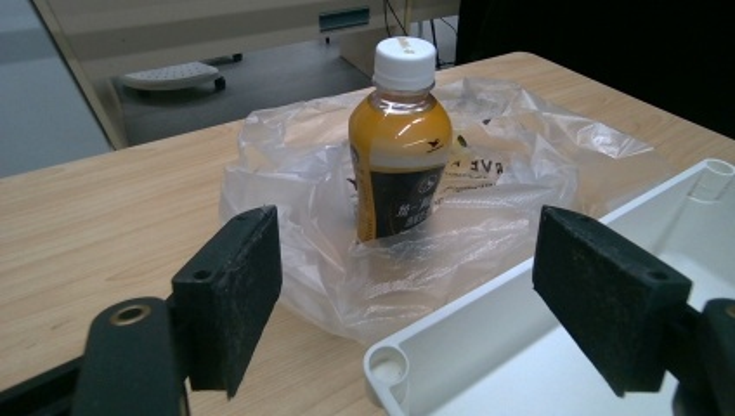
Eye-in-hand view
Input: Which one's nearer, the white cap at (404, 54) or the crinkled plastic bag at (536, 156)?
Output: white cap
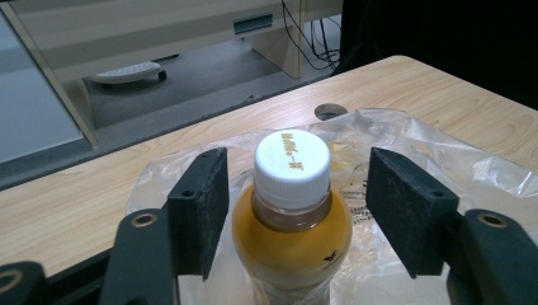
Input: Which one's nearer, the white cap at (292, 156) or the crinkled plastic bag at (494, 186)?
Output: white cap
